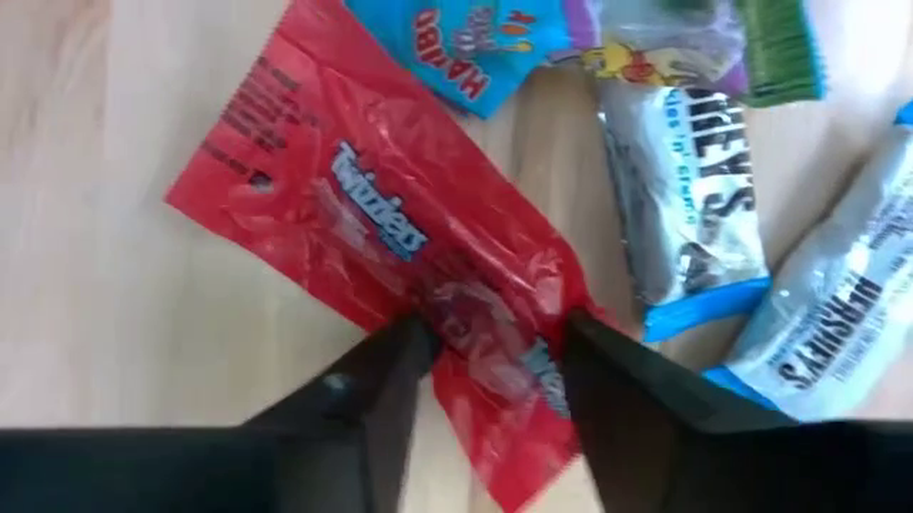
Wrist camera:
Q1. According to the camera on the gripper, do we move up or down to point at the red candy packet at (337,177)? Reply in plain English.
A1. Judging by the wrist camera, the tool tip reaches alignment with the red candy packet at (337,177) by moving up.

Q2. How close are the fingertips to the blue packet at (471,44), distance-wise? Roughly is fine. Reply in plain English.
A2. The distance separating the blue packet at (471,44) from the fingertips is 62 mm.

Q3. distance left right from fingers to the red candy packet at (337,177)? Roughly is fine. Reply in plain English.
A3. The side-to-side move that centers the gripper on the red candy packet at (337,177) is 31 mm left.

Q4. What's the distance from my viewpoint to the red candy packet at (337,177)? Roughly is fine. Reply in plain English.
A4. The photo places the red candy packet at (337,177) at a depth of 83 mm.

